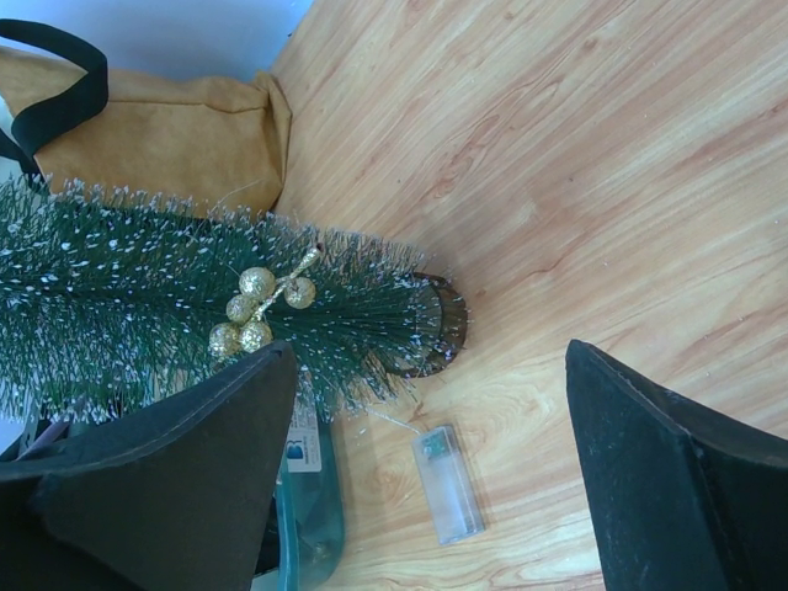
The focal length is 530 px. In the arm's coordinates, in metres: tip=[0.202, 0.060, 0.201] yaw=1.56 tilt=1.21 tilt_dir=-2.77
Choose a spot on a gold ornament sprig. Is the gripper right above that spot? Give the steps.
Gold ornament sprig: at (240, 335)
Going straight down, the gripper lands at: (677, 369)
Error right in the picture ≈ -0.106 m
Error up in the picture ≈ 0.014 m
Picture right, in the arm's axes = (cos(yaw), sin(yaw)) = (cos(1.56), sin(1.56)) = (0.011, 1.000)
Picture up, in the arm's axes = (-sin(yaw), cos(yaw)) = (-1.000, 0.011)
Move = error right × picture right + error up × picture up = -0.106 × (0.011, 1.000) + 0.014 × (-1.000, 0.011) = (-0.015, -0.106) m
Target = tip + move = (0.202, 0.060) + (-0.015, -0.106) = (0.187, -0.046) m
Length of the move = √((-0.015)² + (-0.106)²) = 0.107 m
Lined up (within 0.02 m)? 0.107 ≥ 0.02, so no
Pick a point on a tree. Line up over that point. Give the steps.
Tree: at (76, 282)
Going straight down, the gripper lands at: (677, 369)
Error right in the picture ≈ -0.126 m
Error up in the picture ≈ 0.033 m
Picture right, in the arm's axes = (cos(yaw), sin(yaw)) = (cos(1.56), sin(1.56)) = (0.011, 1.000)
Picture up, in the arm's axes = (-sin(yaw), cos(yaw)) = (-1.000, 0.011)
Move = error right × picture right + error up × picture up = -0.126 × (0.011, 1.000) + 0.033 × (-1.000, 0.011) = (-0.034, -0.126) m
Target = tip + move = (0.202, 0.060) + (-0.034, -0.126) = (0.168, -0.066) m
Length of the move = √((-0.034)² + (-0.126)²) = 0.131 m
Lined up before the move (within 0.02 m)? 0.131 ≥ 0.02, so no
